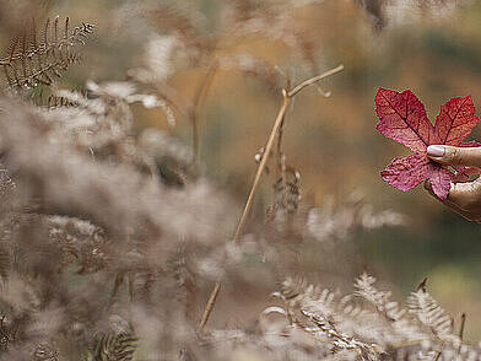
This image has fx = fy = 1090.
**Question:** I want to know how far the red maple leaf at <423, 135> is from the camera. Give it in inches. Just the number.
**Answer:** 40.0

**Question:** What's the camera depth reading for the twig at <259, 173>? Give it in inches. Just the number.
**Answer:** 51.7

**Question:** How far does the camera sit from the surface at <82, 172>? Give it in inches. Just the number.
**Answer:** 39.7

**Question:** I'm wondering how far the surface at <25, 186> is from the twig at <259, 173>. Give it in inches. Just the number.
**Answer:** 13.7

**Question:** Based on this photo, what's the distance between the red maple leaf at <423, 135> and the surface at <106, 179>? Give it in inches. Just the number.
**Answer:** 11.9

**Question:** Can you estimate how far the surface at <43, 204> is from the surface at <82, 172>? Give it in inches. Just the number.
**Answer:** 2.5

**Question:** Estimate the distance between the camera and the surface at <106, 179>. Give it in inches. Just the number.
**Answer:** 40.3

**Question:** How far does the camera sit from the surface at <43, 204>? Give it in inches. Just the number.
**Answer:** 40.8

